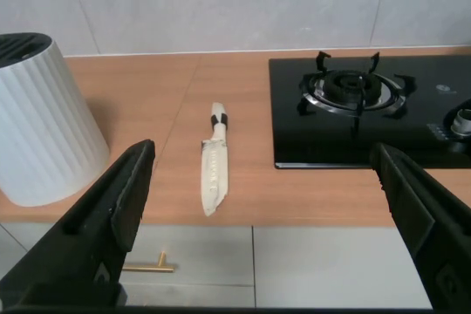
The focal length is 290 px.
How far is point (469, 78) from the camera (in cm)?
59.6
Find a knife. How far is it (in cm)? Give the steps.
Pixel: (215, 161)
Edge pixels: (201, 159), (228, 159)
Apparent size = 228 - 201 = 27 px
True size: about 3.9 cm
Distance = focal length * true size / apparent size = 290 * 3.9 / 27 = 41.9 cm
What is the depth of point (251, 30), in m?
0.761
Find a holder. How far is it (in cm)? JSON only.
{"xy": [26, 118], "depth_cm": 34.1}
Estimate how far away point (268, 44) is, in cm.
77.7
